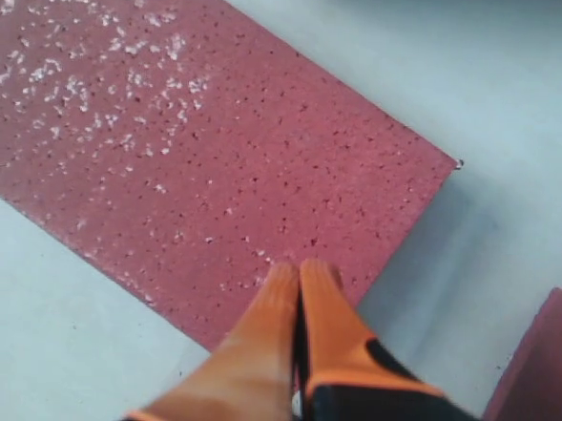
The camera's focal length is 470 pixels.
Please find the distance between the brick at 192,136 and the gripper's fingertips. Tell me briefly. Something like 0.094 m.
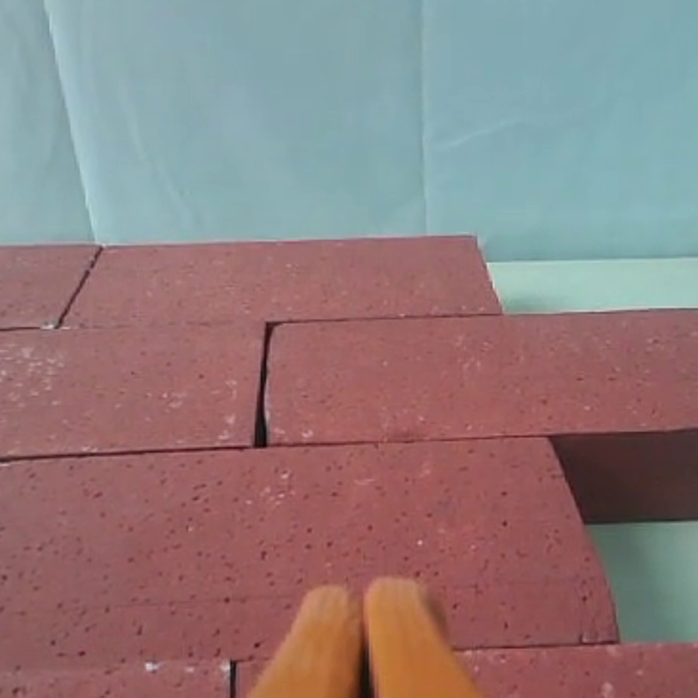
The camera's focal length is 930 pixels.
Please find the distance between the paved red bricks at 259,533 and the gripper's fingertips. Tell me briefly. Something like 0.233 m.
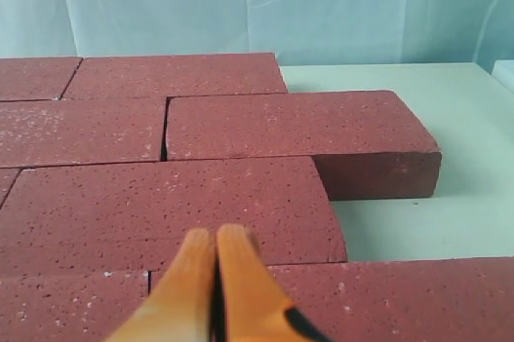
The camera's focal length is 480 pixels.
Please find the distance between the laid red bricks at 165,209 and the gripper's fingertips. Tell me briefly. Something like 0.230 m.
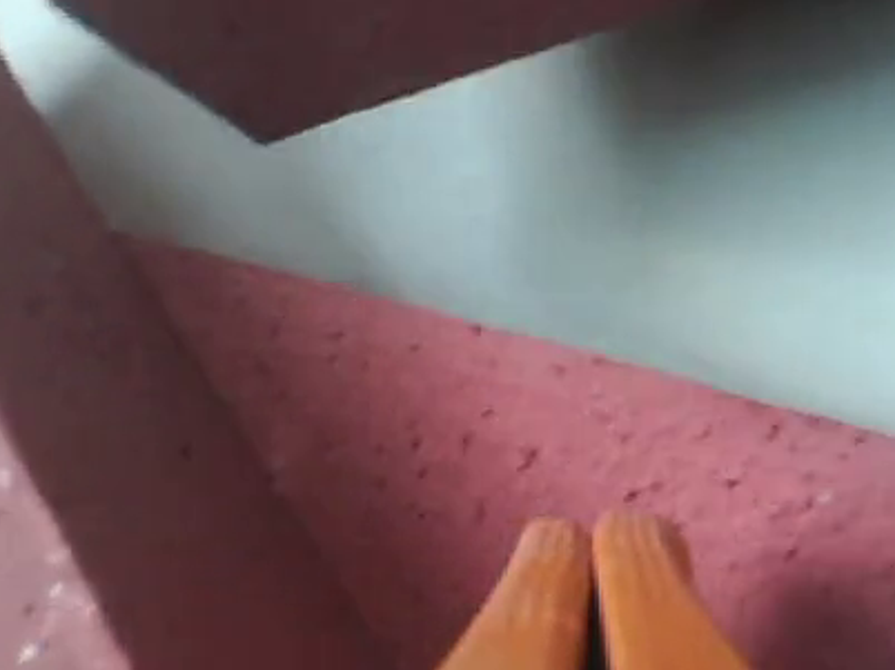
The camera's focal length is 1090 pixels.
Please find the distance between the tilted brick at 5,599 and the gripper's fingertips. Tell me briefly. Something like 0.061 m.
